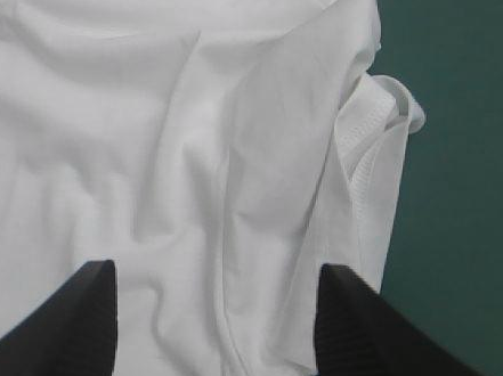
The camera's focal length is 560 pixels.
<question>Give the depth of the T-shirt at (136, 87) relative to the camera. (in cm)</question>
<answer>The T-shirt at (136, 87) lies at roughly 33.6 cm from the camera.</answer>
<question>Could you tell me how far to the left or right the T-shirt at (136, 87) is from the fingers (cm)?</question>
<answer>The horizontal offset in the image from the tool tip to the T-shirt at (136, 87) is 4.6 cm to the left.</answer>
